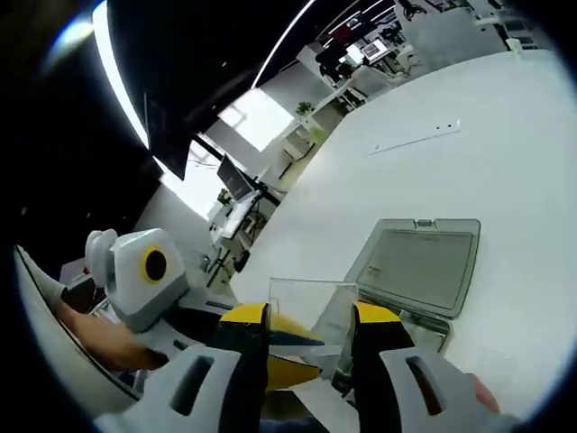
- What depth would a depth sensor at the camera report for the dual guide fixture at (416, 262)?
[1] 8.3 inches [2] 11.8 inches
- [1]
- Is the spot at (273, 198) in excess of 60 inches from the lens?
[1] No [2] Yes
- [1]
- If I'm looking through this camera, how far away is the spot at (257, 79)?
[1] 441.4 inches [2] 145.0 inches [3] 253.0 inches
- [2]
